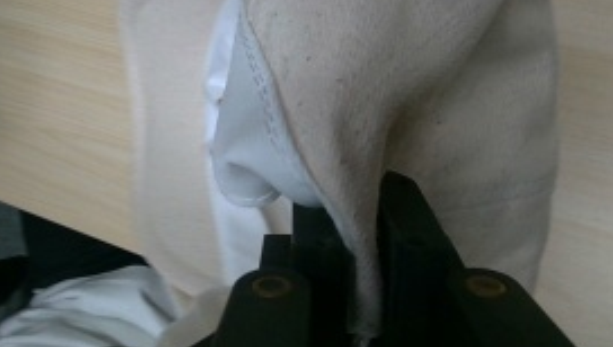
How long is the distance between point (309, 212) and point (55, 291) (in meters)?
0.39

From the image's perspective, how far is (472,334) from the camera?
0.204ft

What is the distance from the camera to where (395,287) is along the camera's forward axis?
0.08 m

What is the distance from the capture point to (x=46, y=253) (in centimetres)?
41.1

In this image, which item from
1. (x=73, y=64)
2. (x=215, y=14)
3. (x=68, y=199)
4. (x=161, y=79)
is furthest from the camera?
(x=68, y=199)

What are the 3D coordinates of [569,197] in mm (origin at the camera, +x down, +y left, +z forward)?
(12, -128, 238)

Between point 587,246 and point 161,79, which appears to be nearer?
point 587,246

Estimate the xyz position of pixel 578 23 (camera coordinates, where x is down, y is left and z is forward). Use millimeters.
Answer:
(-68, -123, 221)

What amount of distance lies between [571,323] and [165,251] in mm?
242

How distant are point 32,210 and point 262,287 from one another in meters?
0.35

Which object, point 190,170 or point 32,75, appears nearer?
point 190,170

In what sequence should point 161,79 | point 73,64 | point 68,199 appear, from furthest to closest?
point 68,199 → point 73,64 → point 161,79

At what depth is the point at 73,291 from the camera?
38.5 cm

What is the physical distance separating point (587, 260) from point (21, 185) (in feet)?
1.23

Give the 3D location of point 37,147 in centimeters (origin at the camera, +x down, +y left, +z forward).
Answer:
(-1.9, 19.3, 35.0)

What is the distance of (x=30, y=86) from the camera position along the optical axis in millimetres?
338

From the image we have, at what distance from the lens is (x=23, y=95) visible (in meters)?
0.34

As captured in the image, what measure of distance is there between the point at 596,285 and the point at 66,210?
338 mm

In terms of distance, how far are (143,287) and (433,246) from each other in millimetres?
323

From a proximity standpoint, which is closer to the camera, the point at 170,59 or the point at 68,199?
the point at 170,59

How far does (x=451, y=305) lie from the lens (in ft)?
0.23

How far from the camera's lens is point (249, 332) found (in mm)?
62

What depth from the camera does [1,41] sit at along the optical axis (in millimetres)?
338
